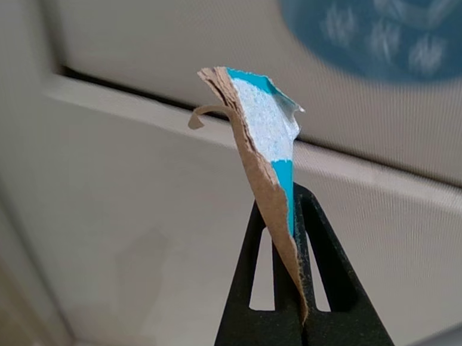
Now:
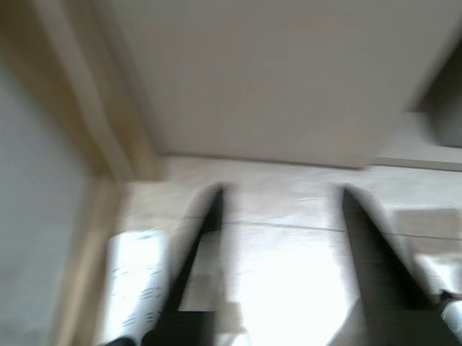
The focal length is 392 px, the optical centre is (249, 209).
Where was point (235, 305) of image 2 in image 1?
out of view
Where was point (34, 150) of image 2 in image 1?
out of view
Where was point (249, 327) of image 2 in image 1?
out of view
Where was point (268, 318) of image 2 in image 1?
out of view
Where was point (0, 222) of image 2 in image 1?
out of view
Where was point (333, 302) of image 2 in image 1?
out of view
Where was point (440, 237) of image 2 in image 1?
out of view
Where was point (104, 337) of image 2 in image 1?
out of view
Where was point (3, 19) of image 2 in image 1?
out of view
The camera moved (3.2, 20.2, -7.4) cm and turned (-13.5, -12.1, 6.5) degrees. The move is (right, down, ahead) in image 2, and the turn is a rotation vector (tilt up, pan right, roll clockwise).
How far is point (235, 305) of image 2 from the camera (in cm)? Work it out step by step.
Same point in image 1: out of view, so can't triangulate
Depth by eye: about 70.3 cm
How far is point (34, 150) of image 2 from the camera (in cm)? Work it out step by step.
Same point in image 1: out of view, so can't triangulate
Depth by eye: about 48.1 cm
